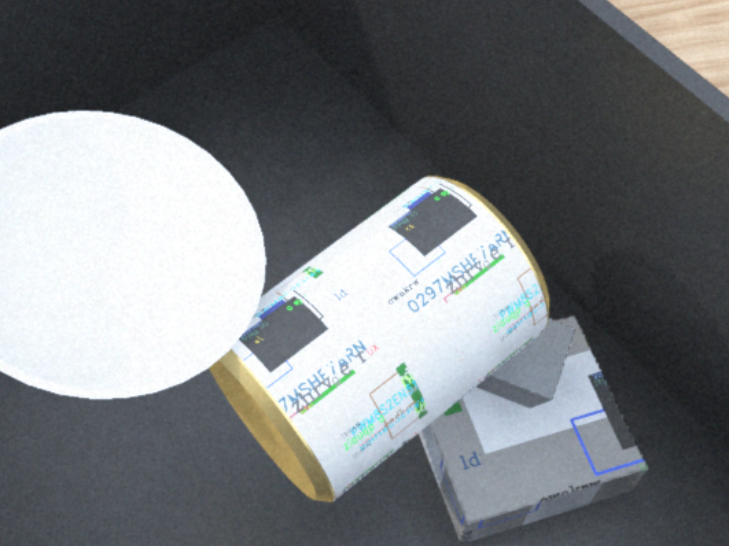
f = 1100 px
The box at (x=533, y=450) sits 464 mm from the camera.
The picture puts point (x=54, y=168) at a depth of 400 mm.
The camera depth at the can at (x=383, y=334) is 372 mm.
From the viewpoint of this photo, the bowl at (x=94, y=254) is 399 mm away.
The camera depth at point (x=446, y=129) is 539 mm.
In the depth comparison of point (x=713, y=414) and point (x=510, y=264), the closer one is point (x=510, y=264).
Weighing point (x=481, y=303) against point (x=238, y=421) for camera distance, the nearer is point (x=481, y=303).
